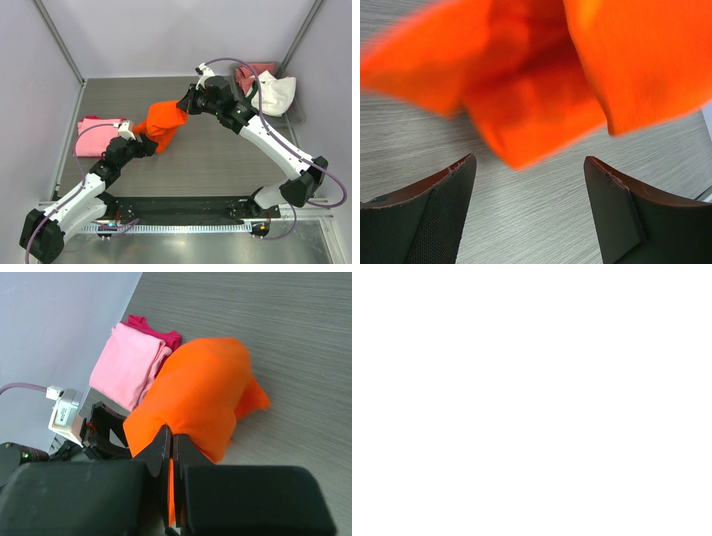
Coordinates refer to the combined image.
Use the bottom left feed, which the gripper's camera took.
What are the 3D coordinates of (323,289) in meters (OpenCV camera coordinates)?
(0.272, -0.213, 0.396)

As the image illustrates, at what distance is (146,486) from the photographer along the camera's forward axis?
46 mm

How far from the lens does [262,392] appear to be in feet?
1.33

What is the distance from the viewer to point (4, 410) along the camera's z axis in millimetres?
595

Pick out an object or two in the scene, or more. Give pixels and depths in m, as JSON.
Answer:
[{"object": "magenta t-shirt", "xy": [171, 340], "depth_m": 0.524}]

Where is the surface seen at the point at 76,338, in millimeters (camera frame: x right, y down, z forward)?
(-312, -203, 663)

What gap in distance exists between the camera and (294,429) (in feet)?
1.25

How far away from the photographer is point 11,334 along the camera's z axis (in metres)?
0.54

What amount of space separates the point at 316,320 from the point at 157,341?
326 mm

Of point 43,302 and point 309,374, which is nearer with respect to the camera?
point 309,374

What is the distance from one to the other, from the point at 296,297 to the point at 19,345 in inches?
26.28

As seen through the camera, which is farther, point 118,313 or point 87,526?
point 118,313

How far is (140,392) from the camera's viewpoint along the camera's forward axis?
52.7 centimetres

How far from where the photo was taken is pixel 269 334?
0.43 meters

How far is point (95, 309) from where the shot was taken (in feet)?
2.21

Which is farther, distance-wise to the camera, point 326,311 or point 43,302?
point 43,302

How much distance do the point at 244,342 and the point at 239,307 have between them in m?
0.09

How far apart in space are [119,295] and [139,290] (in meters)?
0.09
